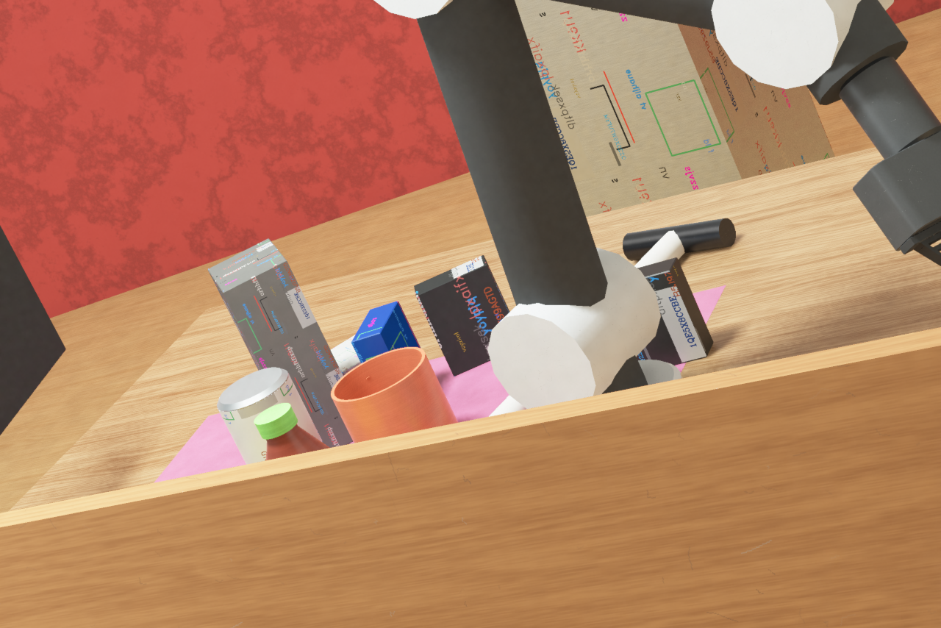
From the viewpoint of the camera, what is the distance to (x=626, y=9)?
5.739 ft

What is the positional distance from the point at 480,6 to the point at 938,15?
3349 millimetres

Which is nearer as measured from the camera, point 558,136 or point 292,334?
point 558,136

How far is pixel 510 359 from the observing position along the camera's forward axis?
1912 mm

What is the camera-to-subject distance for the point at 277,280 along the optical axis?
214.2cm

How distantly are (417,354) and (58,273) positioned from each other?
3.70 meters

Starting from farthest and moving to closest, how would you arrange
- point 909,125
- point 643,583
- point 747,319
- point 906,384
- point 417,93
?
1. point 417,93
2. point 747,319
3. point 909,125
4. point 643,583
5. point 906,384

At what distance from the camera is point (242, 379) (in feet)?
6.84

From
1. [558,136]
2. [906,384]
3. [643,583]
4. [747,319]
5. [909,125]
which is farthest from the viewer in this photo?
[747,319]

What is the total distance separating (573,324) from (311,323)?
0.36m

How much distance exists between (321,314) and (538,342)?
700mm

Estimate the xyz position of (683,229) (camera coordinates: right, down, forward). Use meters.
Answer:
(0.195, -0.078, 2.254)

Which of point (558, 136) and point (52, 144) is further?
point (52, 144)

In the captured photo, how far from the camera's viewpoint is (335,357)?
2.33 m

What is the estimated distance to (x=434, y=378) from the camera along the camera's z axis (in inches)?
81.08

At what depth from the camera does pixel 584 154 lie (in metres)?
3.36

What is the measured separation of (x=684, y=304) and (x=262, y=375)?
359mm

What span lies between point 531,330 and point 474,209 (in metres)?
3.24

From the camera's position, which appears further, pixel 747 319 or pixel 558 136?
pixel 747 319

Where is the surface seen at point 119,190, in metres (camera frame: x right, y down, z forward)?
(-0.791, -0.277, 5.543)

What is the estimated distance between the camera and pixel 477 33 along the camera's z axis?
5.875ft

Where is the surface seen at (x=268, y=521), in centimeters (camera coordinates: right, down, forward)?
(-11.6, 11.9, 141.9)

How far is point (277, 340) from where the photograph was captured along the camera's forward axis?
2.15 m
